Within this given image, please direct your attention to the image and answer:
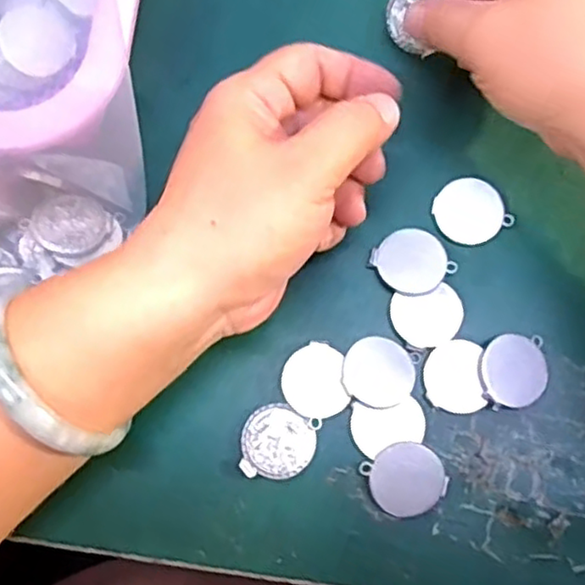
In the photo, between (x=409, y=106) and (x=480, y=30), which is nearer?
(x=480, y=30)

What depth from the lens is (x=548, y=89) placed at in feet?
0.718

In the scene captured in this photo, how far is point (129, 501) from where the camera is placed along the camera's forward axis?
27.0 cm

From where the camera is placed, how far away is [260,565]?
266mm

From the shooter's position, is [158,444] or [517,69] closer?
[517,69]

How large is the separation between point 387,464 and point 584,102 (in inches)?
5.94

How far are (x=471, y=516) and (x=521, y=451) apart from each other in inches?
1.30

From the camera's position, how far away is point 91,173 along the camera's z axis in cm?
27.7

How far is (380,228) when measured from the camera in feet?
0.938

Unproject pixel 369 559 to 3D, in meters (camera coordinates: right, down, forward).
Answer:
(0.030, 0.106, 0.267)

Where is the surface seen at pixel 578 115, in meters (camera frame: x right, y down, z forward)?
(0.094, -0.058, 0.215)

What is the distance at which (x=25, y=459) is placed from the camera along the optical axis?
0.226m

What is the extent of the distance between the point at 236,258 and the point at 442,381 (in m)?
0.112

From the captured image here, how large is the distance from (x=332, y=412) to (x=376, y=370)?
25 millimetres

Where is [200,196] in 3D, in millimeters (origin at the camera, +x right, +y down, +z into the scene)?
(-29, -31, 212)

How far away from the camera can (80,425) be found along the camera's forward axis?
0.223 metres

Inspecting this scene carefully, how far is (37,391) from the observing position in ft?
0.693

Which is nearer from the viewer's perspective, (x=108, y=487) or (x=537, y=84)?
(x=537, y=84)

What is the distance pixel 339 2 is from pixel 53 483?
0.247 metres

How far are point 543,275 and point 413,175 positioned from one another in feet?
0.233

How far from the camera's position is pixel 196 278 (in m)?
0.212
